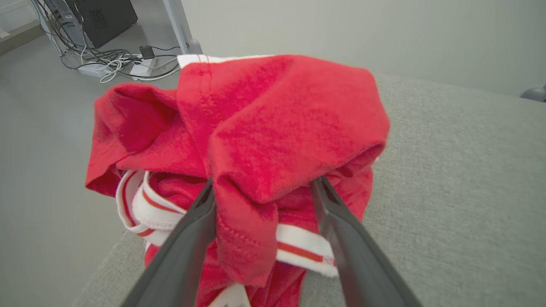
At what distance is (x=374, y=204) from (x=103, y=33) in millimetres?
1825

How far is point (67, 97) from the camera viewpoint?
1.036 meters

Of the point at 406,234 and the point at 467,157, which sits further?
the point at 467,157

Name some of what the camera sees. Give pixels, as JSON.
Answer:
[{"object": "small white label", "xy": [232, 299]}]

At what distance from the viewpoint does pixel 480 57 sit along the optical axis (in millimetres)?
454

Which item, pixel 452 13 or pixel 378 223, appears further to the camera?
pixel 452 13

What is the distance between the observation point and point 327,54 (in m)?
0.589

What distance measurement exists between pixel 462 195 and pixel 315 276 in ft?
0.422

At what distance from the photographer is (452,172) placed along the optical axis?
0.166 metres

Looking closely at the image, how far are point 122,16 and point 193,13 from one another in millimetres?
1196

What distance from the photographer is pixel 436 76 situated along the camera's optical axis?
0.521 m

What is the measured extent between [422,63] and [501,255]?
0.548m

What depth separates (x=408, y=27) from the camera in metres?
0.471

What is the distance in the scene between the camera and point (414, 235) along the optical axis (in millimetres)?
138

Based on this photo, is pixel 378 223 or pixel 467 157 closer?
pixel 378 223

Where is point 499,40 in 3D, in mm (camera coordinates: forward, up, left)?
(418, 266, -489)

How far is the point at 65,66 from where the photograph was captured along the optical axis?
1307 mm

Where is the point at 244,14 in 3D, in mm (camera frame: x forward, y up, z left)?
(593, 430, 85)
